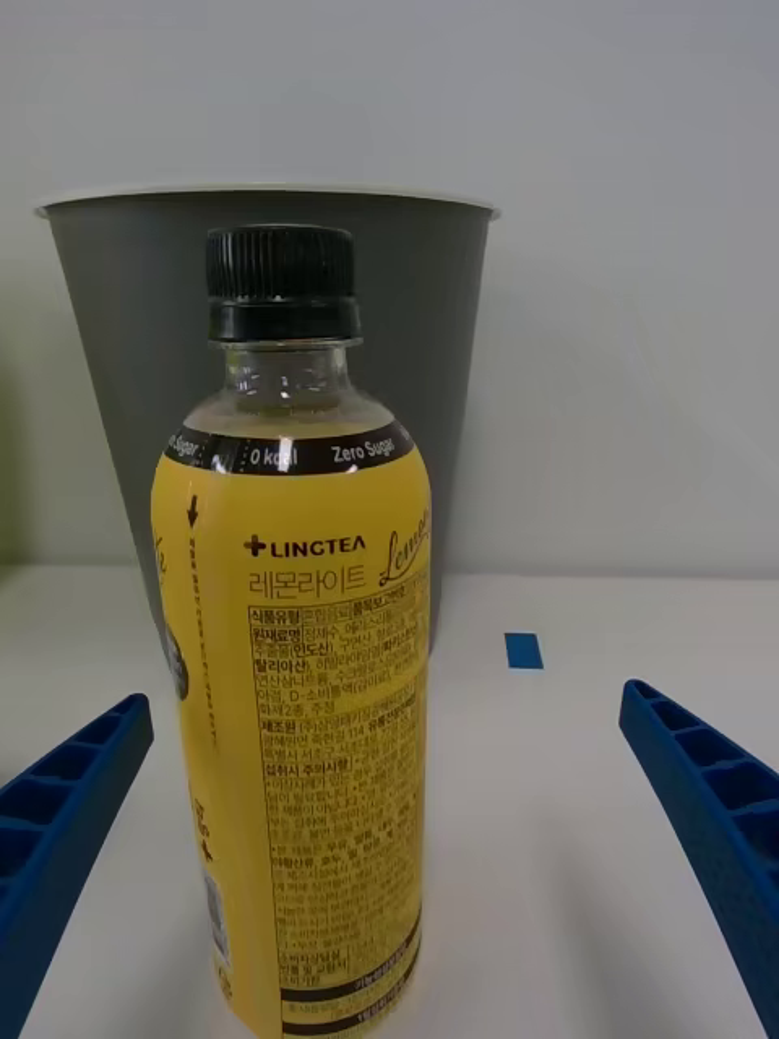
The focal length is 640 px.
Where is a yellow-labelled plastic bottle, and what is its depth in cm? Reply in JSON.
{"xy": [292, 539], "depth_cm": 11.8}
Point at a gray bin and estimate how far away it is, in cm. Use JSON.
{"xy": [137, 283], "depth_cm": 23.6}
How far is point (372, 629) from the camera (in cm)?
12.9
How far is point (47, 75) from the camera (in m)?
0.360
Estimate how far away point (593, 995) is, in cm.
18.7
